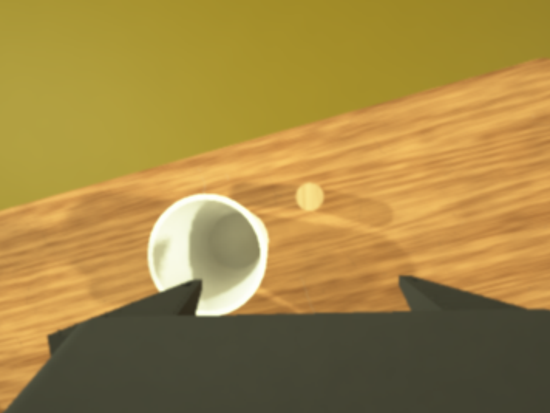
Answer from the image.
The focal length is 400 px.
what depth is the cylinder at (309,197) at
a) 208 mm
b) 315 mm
b
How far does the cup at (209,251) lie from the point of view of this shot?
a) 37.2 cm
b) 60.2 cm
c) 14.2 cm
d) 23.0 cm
a
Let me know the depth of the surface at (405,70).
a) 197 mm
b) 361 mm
b
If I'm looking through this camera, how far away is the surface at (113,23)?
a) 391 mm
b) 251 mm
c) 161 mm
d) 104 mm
a
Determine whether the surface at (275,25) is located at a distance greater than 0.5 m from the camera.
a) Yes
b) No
b
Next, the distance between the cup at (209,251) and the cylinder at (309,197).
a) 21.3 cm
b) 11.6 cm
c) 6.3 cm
b
